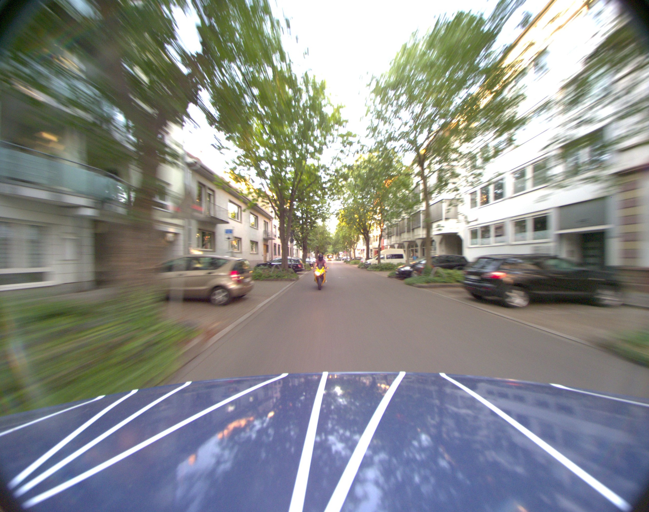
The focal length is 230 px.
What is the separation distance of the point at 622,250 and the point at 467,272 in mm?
6403

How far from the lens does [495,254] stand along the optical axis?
15.2 meters

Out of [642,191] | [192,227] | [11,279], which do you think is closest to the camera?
[192,227]

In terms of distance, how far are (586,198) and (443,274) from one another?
647cm

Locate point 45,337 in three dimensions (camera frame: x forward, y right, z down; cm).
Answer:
(255, -313, 88)

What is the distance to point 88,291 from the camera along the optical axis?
831 cm

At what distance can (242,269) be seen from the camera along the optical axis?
7.93 metres

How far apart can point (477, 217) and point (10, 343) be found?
21317mm

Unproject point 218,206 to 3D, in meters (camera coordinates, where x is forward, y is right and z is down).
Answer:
(18.26, -8.60, -4.16)

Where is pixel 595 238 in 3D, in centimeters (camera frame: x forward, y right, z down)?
(1039, 1228, -90)

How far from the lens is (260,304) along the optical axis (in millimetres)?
8058

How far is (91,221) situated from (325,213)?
2157cm

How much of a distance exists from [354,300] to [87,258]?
9907 mm

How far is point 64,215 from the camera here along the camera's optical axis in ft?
24.6

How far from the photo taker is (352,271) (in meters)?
24.4

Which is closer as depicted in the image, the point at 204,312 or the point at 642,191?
the point at 204,312

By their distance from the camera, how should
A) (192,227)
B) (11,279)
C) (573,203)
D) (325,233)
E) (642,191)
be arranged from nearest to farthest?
1. (192,227)
2. (11,279)
3. (642,191)
4. (573,203)
5. (325,233)

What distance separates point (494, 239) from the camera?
15.4 metres

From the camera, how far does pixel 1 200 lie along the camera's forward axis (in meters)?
6.10

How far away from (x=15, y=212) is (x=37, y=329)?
648 centimetres

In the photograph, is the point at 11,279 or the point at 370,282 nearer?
the point at 11,279

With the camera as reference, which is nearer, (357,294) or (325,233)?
(357,294)

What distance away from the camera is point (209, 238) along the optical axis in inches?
700
